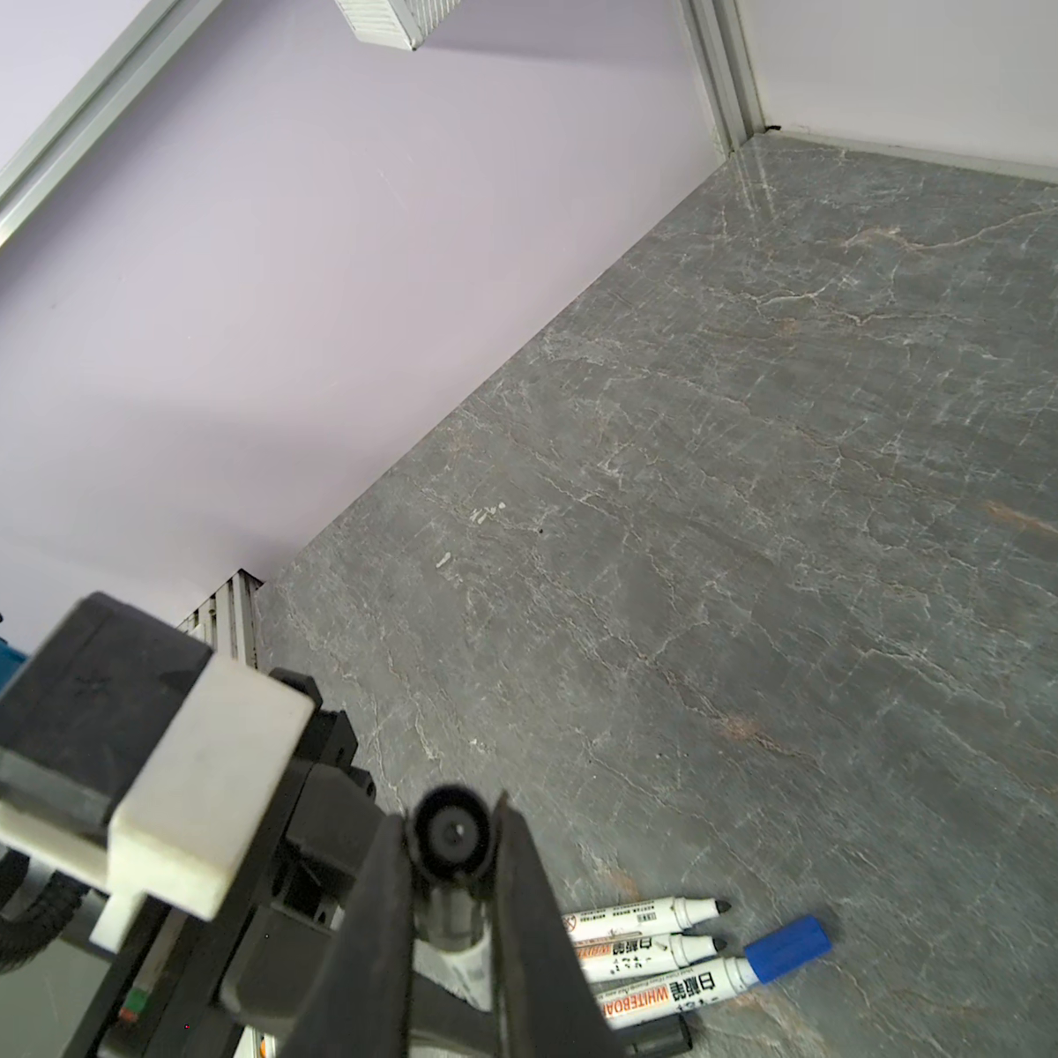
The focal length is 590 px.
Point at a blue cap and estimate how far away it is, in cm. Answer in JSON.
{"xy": [786, 949], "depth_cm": 25.7}
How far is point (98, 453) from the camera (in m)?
0.593
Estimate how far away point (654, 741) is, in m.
0.345
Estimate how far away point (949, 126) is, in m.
0.443
